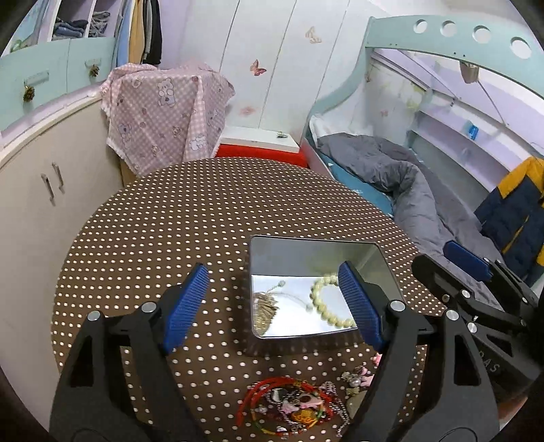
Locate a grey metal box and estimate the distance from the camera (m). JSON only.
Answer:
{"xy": [258, 258], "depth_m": 0.198}

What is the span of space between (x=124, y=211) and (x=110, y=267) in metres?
0.09

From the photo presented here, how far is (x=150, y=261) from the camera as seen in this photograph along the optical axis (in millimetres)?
201

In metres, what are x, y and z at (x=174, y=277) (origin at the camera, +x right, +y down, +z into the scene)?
(-0.103, 0.070, 0.195)

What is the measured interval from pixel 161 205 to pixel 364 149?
137.2 cm

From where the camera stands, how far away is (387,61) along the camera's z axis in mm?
1243

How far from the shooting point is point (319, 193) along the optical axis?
390mm

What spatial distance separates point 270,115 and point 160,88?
0.98m

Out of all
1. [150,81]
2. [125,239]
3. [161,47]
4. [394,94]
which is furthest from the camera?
[394,94]

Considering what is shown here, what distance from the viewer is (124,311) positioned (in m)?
0.15

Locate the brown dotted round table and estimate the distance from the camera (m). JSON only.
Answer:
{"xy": [169, 217], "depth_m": 0.259}

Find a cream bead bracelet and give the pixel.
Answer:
(324, 307)

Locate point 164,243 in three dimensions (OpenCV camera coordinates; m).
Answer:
(-0.129, 0.039, 0.224)

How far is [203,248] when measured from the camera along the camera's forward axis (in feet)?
0.77

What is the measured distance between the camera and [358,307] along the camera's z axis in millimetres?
83

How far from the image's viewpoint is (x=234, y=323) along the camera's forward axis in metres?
0.18

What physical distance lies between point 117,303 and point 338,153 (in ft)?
4.42

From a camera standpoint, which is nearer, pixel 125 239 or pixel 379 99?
pixel 125 239

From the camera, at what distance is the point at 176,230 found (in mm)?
245

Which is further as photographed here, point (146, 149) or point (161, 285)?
point (146, 149)
